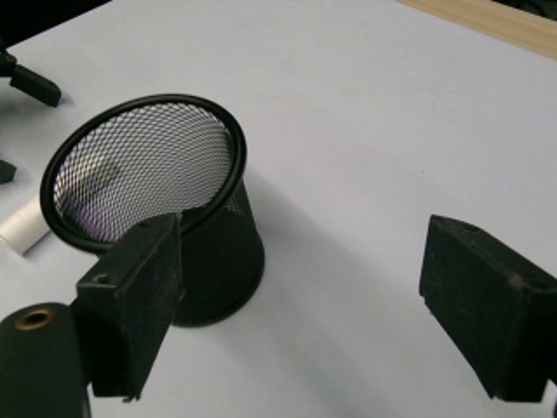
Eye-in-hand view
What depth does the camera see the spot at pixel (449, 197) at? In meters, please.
Maybe 0.258 meters.
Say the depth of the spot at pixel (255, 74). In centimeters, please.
Its depth is about 35.2 centimeters.
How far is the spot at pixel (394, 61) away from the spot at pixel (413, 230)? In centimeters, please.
Just about 18.2 centimeters.
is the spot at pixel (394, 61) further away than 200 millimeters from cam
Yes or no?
yes
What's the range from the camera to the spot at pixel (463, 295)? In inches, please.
About 3.3 inches from the camera.
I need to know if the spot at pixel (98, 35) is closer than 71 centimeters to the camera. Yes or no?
yes
